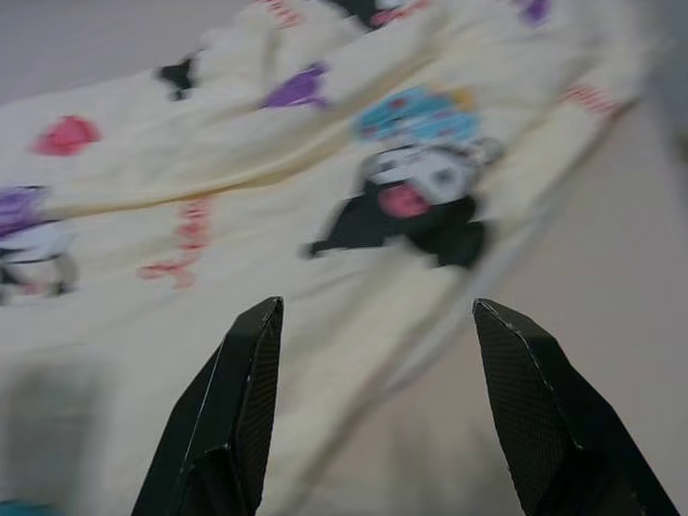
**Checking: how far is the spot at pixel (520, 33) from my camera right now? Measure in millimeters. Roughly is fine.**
Maybe 574 millimeters.

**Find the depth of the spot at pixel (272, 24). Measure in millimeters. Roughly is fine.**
633 millimeters, roughly.

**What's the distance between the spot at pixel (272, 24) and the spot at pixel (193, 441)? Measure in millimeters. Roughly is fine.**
It comes to 674 millimeters.

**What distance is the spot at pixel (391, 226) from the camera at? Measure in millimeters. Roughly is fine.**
I'd estimate 408 millimeters.

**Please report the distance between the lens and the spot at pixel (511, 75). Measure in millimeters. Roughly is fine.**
Estimated at 537 millimeters.

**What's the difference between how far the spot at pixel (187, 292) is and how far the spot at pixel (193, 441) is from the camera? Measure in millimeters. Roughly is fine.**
by 302 millimeters

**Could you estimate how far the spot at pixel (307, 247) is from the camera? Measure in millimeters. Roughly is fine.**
Maybe 389 millimeters.

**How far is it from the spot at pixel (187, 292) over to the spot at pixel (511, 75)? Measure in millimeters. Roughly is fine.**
I'd say 446 millimeters.

